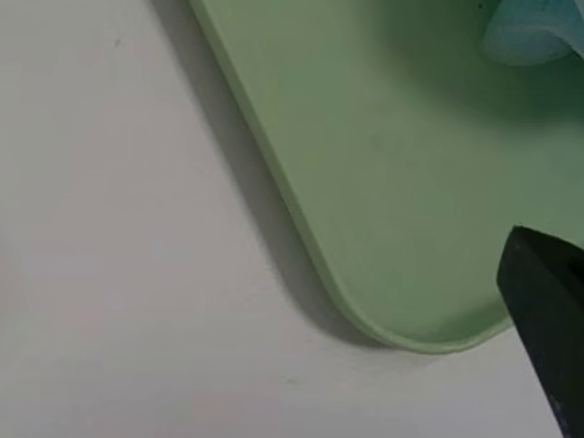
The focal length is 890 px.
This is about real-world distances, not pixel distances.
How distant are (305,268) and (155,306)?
0.149 feet

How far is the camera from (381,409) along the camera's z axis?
0.260 meters

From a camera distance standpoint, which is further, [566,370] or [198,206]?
[198,206]

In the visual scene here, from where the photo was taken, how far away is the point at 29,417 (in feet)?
0.726

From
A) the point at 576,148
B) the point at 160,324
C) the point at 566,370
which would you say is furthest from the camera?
the point at 576,148

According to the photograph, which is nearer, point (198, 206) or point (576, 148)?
point (198, 206)

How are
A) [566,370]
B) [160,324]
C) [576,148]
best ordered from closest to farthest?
1. [566,370]
2. [160,324]
3. [576,148]

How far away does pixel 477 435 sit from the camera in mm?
271

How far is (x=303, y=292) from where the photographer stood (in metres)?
0.257

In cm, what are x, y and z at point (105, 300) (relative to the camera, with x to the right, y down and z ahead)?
(-5.0, 2.2, 23.4)

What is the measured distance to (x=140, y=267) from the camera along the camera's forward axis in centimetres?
23.9

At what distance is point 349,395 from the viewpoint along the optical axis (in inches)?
10.13

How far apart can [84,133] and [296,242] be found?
0.067 metres

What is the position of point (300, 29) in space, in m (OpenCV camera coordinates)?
(0.001, -0.054, 0.267)

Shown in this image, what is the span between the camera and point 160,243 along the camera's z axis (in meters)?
0.243

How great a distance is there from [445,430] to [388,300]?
0.136 ft

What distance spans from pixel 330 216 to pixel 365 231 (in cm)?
1.1

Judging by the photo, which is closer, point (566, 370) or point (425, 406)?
point (566, 370)

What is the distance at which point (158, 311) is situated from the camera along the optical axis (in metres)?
0.239

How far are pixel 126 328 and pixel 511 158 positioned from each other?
0.128 meters

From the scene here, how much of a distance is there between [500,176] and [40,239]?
13.9cm

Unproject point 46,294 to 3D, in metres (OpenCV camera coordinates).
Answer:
(-0.065, 0.020, 0.228)

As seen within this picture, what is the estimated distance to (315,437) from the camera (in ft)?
0.825
